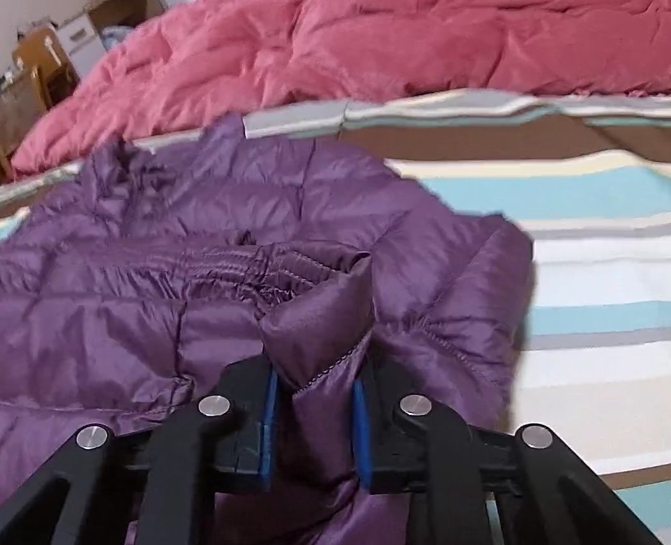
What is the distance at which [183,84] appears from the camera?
0.55 m

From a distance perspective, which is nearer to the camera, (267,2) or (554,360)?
(554,360)

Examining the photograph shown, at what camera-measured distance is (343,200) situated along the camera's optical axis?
232 millimetres

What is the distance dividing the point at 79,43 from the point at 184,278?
218.8 cm

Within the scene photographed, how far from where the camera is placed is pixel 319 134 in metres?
0.34

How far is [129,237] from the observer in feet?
0.87

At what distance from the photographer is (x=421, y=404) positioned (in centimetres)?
8.1

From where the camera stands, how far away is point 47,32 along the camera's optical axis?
134.4 cm

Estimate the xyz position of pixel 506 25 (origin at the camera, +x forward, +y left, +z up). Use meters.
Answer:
(0.458, -0.257, 0.350)

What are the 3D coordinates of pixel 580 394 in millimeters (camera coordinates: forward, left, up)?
(160, -119, -62)

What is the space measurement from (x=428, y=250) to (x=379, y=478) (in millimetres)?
130

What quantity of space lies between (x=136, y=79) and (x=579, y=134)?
840mm

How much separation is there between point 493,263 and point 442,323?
0.131ft

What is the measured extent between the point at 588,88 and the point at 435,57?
0.21m

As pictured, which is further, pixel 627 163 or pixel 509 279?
pixel 627 163

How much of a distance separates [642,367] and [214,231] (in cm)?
26.7

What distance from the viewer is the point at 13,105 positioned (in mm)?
1108

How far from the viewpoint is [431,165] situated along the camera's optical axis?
277 millimetres

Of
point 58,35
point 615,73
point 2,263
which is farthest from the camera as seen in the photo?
point 58,35

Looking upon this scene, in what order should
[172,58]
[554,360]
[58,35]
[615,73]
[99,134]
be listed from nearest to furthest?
[554,360], [615,73], [99,134], [172,58], [58,35]

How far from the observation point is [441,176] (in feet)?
0.88

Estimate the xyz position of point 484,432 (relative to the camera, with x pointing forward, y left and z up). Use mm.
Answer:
(76, -32, -35)

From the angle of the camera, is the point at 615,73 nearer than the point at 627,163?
No
